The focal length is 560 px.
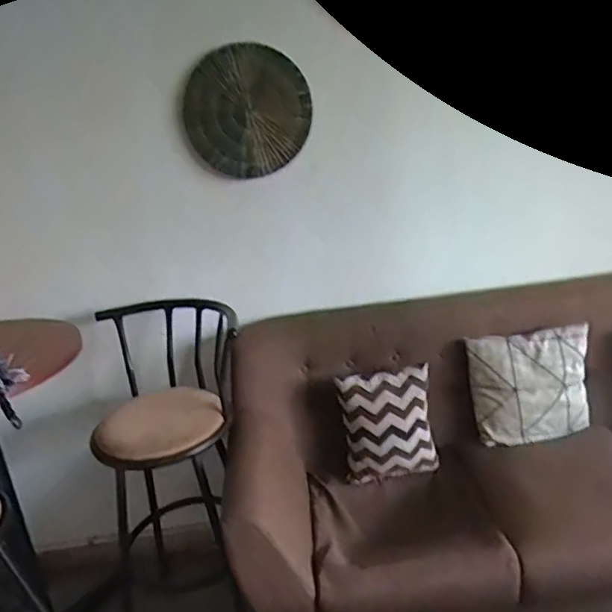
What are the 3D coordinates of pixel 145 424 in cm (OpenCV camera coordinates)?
(-43.8, 32.4, 154.4)

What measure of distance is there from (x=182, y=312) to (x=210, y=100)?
604 millimetres

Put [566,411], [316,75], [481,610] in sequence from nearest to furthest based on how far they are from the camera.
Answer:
[481,610]
[316,75]
[566,411]

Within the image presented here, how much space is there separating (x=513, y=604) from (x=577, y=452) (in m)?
0.512

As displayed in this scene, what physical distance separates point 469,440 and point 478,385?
17.4 cm

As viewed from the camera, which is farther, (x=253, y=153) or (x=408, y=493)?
(x=408, y=493)

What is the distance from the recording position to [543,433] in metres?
1.701

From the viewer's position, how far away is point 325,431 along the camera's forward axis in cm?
173.1

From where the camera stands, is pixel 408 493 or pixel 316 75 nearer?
pixel 316 75

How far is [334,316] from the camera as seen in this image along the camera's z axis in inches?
67.73

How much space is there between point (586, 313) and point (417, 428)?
633 millimetres

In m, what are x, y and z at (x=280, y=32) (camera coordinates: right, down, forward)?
(-0.064, -0.701, 1.447)

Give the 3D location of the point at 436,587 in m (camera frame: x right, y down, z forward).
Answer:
(0.317, 0.685, 1.373)

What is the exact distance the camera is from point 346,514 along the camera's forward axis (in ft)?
5.420

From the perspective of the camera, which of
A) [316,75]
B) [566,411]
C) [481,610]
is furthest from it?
[566,411]

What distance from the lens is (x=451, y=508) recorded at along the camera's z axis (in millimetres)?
1711

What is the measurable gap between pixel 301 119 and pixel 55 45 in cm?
70.8

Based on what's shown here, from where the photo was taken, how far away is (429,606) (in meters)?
1.363

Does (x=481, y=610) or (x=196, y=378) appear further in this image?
(x=196, y=378)

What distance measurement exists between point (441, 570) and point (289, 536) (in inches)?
14.93

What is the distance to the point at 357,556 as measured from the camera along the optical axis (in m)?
1.550

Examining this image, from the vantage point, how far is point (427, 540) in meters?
1.683

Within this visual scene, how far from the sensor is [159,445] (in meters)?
1.573
